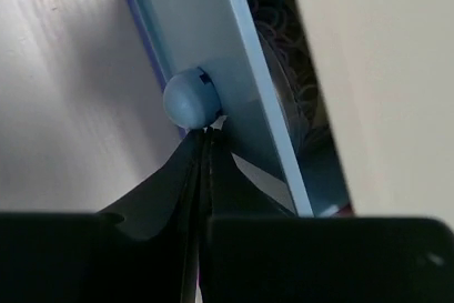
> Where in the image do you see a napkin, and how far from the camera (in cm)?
Not visible.
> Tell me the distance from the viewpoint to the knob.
14.0 cm.
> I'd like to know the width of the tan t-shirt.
No tan t-shirt in this image.
